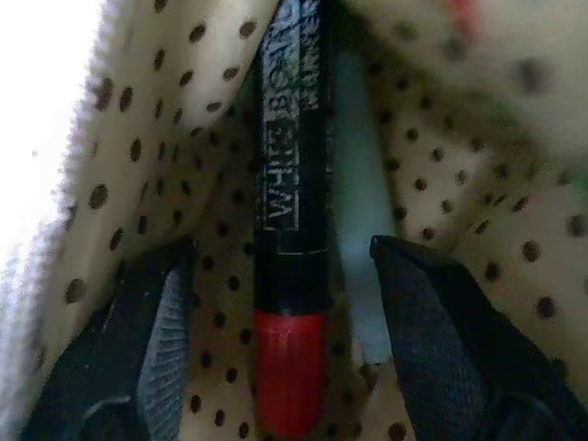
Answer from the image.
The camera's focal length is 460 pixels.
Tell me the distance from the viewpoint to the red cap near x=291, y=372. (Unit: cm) Roughly 11.3 cm.
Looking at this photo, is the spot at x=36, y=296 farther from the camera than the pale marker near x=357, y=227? No
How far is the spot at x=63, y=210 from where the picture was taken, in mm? 62 mm.
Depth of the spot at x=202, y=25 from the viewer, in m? Roughly 0.086 m from the viewpoint.
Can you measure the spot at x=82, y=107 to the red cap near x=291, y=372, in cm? Looks like 8.0 cm.
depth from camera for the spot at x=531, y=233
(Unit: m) Its depth is about 0.099 m.
